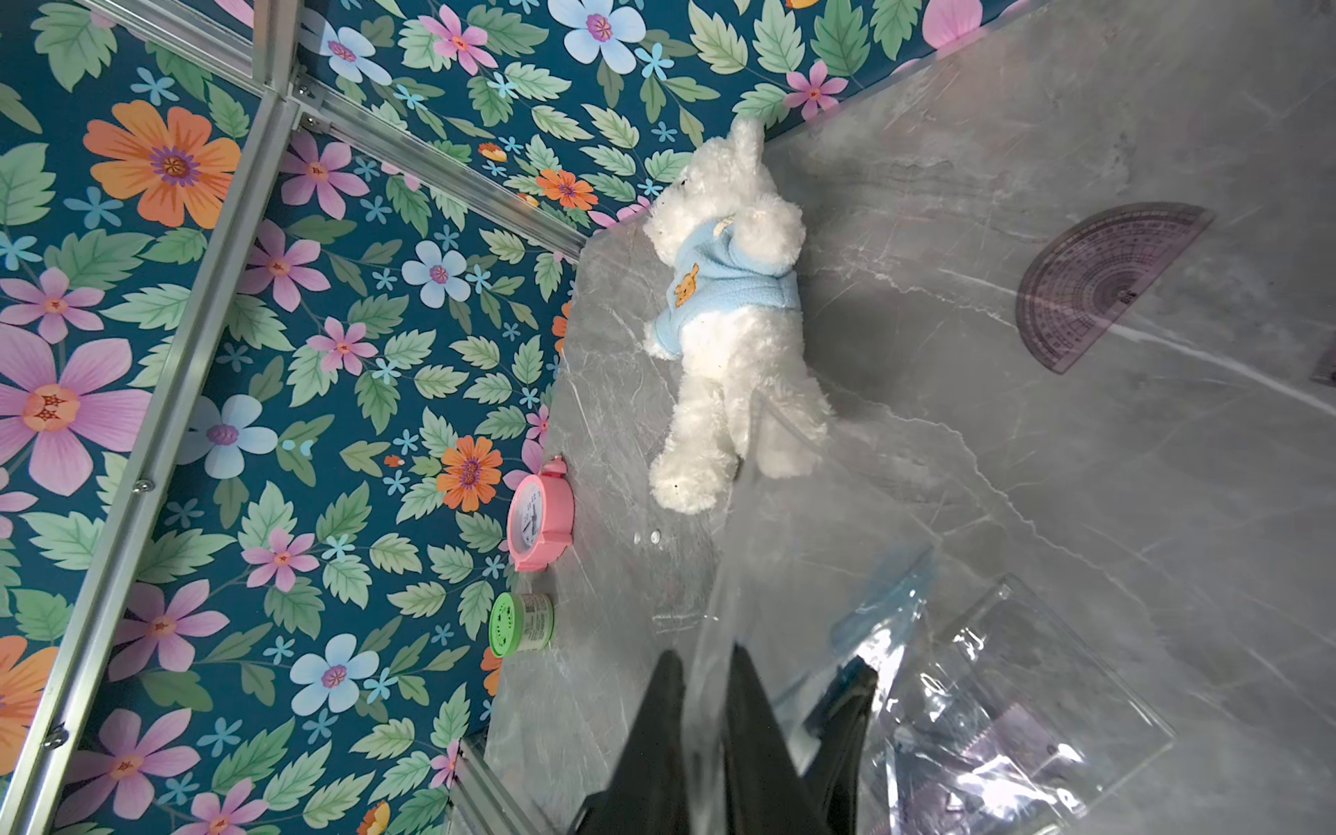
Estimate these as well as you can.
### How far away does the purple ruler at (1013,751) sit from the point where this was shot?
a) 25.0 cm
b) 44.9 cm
a

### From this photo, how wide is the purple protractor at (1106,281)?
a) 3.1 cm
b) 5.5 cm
b

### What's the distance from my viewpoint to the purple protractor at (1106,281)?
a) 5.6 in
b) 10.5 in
b

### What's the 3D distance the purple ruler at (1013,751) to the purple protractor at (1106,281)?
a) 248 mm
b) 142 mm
a

